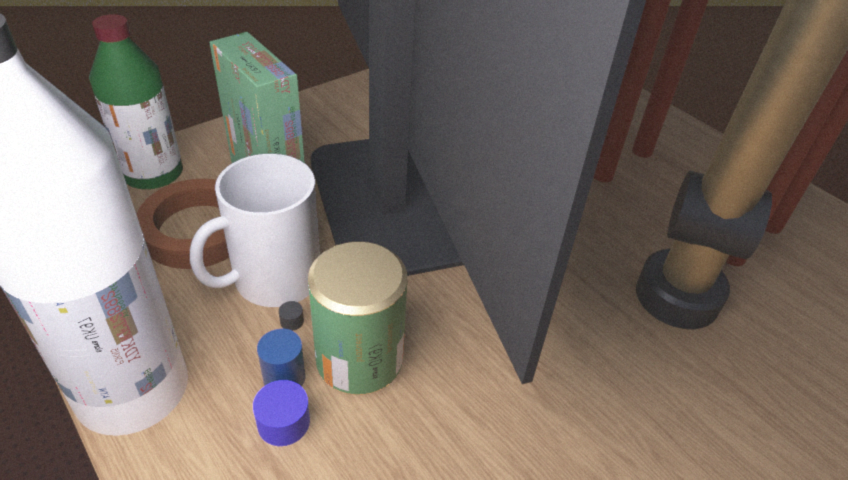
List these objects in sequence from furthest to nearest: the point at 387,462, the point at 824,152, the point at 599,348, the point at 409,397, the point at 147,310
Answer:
the point at 824,152
the point at 599,348
the point at 409,397
the point at 387,462
the point at 147,310

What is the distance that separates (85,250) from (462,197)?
0.860 feet

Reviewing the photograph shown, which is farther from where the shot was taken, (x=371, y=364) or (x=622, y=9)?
(x=371, y=364)

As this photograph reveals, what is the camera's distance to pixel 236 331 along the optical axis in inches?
22.90

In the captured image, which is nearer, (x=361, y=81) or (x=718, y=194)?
(x=718, y=194)

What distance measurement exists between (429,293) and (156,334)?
0.251 metres

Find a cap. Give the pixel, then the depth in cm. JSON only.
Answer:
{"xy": [291, 315], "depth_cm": 57.7}

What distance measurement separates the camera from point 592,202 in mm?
738

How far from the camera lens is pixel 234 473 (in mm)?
488

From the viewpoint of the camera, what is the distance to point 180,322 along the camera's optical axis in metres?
0.585

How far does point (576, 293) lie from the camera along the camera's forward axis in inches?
25.09

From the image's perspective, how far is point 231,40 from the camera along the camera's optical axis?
597mm

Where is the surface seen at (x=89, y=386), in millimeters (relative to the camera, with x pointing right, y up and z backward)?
(-233, -102, -459)

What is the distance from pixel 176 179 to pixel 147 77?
4.96 inches

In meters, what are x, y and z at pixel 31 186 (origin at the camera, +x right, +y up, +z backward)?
(-0.205, 0.028, -0.345)

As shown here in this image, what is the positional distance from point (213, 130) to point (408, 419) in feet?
1.488

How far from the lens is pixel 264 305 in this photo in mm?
603

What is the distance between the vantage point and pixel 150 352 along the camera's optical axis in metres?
0.470
